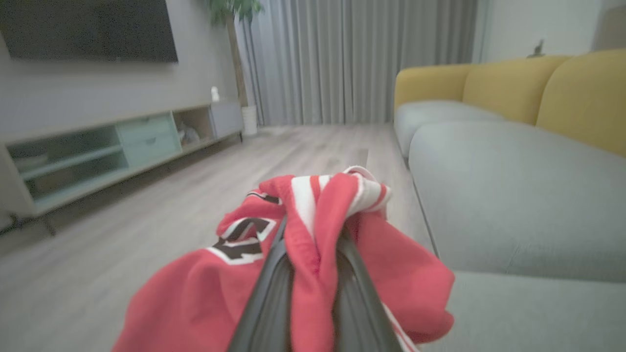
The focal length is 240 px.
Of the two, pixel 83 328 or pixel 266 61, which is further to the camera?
pixel 266 61

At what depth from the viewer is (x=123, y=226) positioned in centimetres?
123.8

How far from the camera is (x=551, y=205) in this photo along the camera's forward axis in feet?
1.474

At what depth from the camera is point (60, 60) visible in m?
1.314

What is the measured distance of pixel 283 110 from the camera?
3661 millimetres

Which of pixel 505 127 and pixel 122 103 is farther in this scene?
pixel 122 103

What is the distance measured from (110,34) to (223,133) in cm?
111.9

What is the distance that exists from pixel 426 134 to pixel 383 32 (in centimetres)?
253.4

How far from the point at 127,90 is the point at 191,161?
29.01 inches

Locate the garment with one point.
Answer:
(196,293)

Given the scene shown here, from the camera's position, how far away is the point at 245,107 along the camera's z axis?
9.760 ft

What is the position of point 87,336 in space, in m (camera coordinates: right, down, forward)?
(-0.664, 0.443, 0.660)

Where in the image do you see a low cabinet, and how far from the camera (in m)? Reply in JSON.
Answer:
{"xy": [122, 142], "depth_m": 1.503}

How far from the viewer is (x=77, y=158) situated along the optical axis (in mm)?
1290

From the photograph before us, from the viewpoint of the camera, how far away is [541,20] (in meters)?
1.568

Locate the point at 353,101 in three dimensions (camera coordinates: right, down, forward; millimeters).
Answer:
(582, -1216, 3395)

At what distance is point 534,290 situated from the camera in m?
0.266

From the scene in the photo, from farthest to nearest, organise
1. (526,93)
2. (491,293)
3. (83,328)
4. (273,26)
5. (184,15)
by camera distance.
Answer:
(273,26) > (184,15) > (526,93) > (83,328) > (491,293)

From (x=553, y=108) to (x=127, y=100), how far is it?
8.889ft

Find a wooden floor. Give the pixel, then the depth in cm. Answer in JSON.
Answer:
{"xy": [146, 209], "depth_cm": 138.8}
